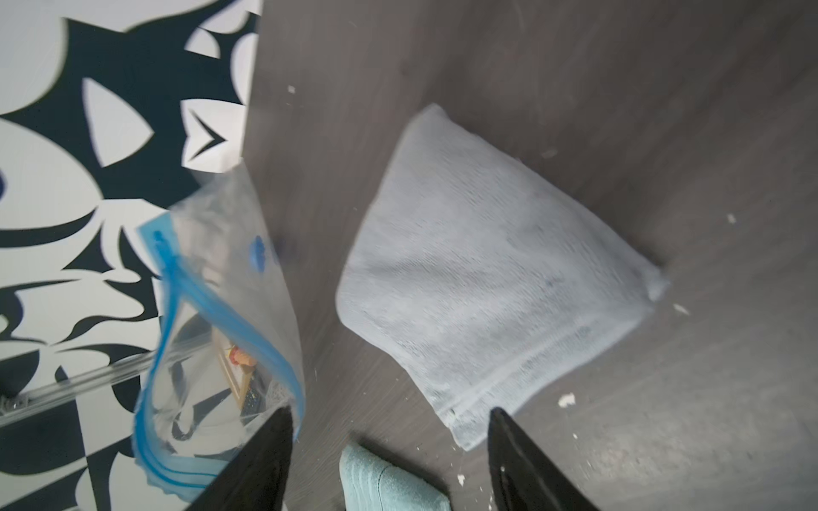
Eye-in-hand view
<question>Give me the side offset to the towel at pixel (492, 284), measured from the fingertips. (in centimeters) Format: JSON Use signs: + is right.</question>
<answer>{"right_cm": 6.1}</answer>
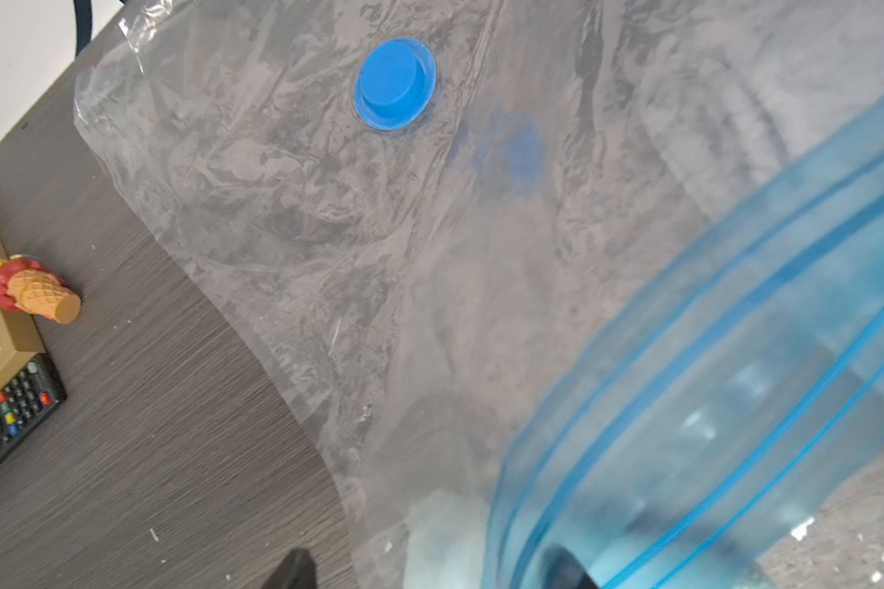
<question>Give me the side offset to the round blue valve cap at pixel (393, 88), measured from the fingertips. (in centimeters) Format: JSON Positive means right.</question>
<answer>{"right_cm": -1.5}</answer>
